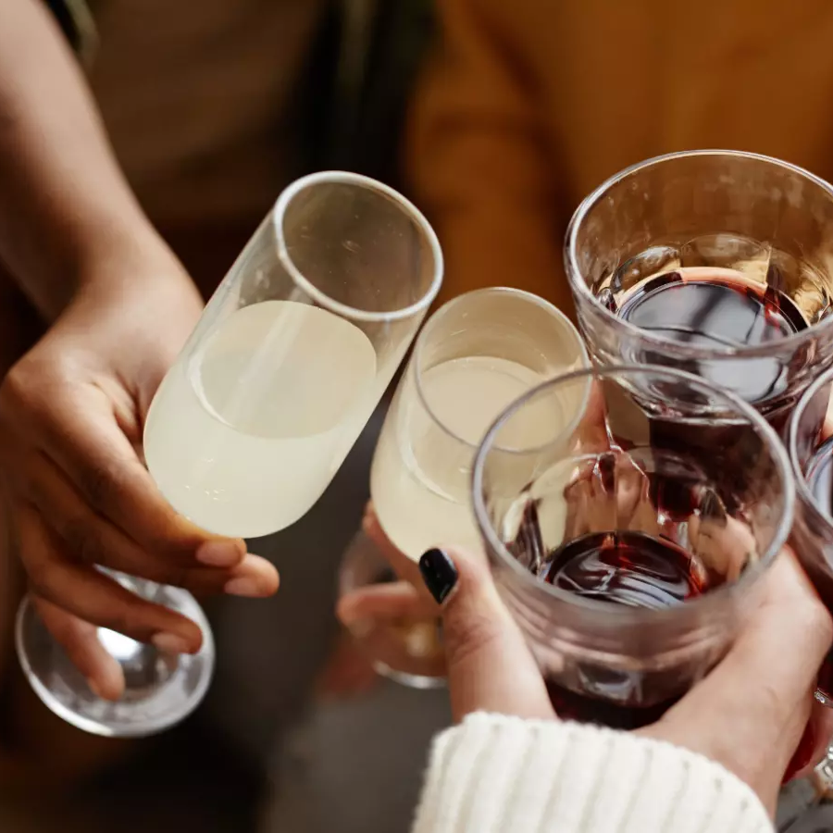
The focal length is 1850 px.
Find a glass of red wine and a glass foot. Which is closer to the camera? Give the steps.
Glass of red wine: at (628, 533), depth ~ 48.1 cm
Glass foot: at (142, 674), depth ~ 67.0 cm
Depths: 48.1 < 67.0
Closer to the camera: glass of red wine
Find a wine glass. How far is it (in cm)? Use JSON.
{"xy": [262, 411], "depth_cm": 49.8}
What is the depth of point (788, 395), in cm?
46.9
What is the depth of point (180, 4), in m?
0.747
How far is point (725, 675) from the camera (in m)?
0.439
